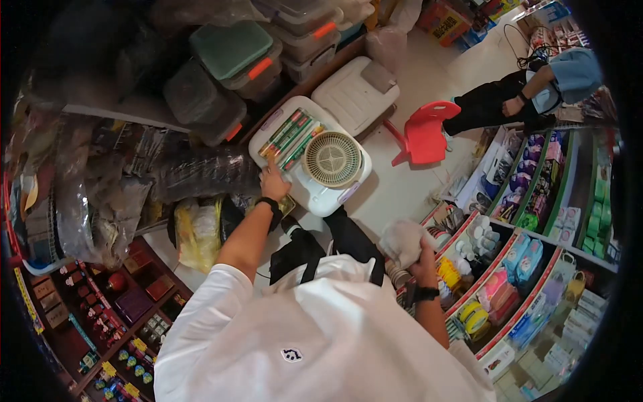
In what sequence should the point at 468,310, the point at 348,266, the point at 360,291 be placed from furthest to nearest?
the point at 468,310
the point at 348,266
the point at 360,291

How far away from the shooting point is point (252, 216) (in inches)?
18.24

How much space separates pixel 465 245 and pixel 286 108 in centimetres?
114.6

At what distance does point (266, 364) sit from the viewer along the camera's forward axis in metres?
0.170

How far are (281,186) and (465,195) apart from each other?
4.036ft

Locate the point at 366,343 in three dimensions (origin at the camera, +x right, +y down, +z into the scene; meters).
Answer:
(0.074, 0.212, 0.230)

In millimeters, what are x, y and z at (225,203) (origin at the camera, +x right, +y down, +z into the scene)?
(-593, 55, 1276)

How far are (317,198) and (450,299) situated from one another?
90.3 centimetres

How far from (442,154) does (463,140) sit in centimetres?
59.3

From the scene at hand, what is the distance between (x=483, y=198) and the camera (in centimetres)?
105.1

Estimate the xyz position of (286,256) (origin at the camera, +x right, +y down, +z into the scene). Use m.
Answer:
(-0.092, 0.201, 0.645)

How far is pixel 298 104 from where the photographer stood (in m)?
0.787

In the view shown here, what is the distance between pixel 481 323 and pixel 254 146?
1.247 metres

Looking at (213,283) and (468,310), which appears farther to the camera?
(468,310)

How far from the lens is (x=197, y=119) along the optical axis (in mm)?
590

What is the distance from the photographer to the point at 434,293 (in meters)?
0.432

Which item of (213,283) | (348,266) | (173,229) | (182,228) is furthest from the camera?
(173,229)

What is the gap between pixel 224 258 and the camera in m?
0.350

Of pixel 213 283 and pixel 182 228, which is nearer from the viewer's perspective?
pixel 213 283

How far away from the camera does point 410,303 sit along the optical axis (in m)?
0.433

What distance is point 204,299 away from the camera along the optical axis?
0.806 ft

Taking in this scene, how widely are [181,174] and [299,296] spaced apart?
25.56 inches

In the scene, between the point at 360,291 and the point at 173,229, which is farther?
the point at 173,229
